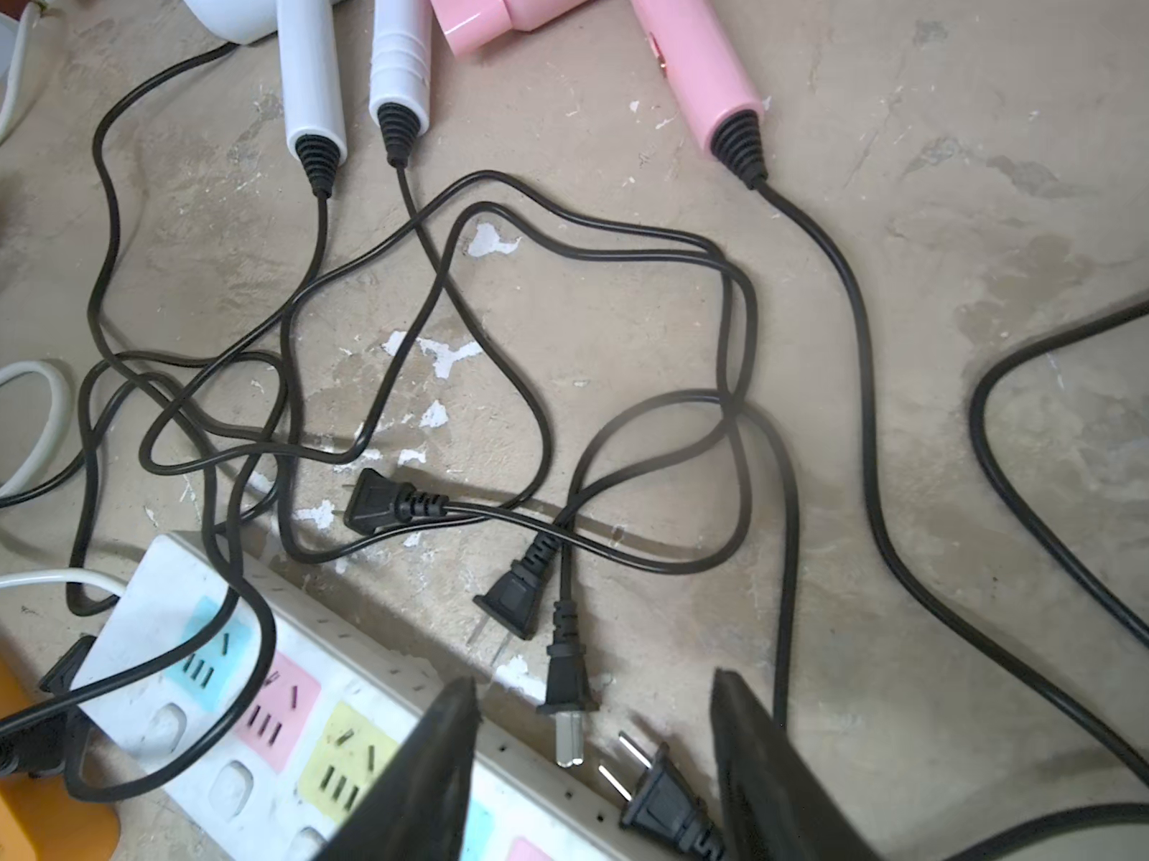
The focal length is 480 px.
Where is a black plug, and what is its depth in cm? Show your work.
Position in the image: (666, 811)
Edges: (623, 827), (688, 786)
Size in pixels = sqrt((688 - 623)**2 + (827 - 786)**2) = 77 px
True size ~ 2.7 cm
Distance = focal length * true size / size in pixels = 480 * 2.7 / 77 = 16.8 cm
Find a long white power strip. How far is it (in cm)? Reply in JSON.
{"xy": [269, 793], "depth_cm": 18.6}
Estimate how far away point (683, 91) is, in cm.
24.3
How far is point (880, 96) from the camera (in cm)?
24.5
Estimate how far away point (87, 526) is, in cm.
27.7
